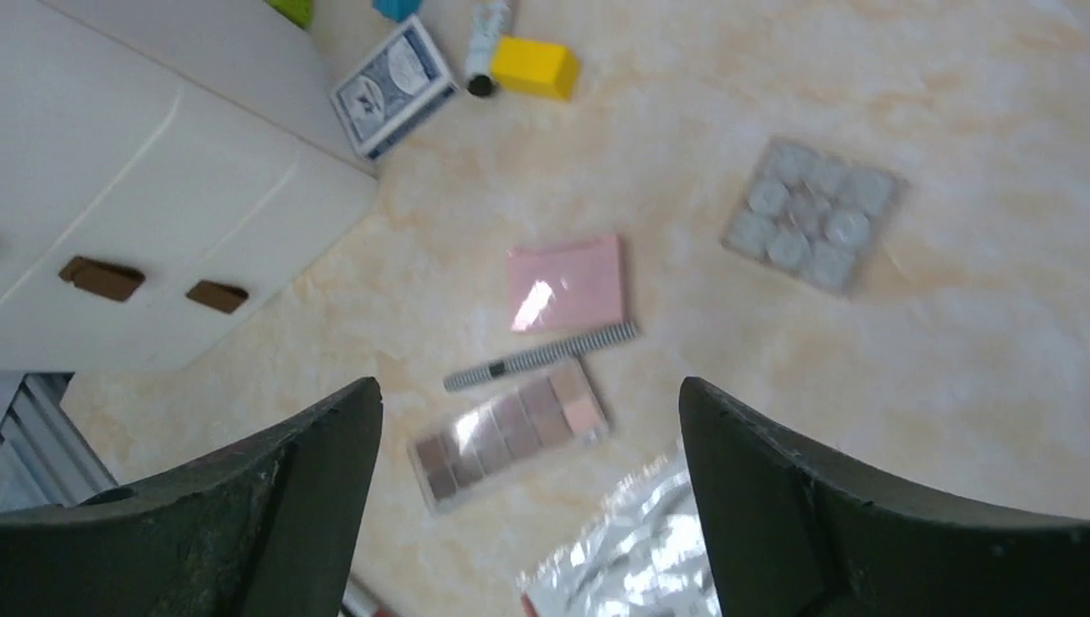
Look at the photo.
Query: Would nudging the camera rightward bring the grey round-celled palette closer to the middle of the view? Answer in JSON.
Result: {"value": "yes"}
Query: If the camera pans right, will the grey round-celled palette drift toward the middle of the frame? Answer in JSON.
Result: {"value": "yes"}
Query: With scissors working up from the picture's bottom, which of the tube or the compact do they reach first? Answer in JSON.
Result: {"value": "the compact"}
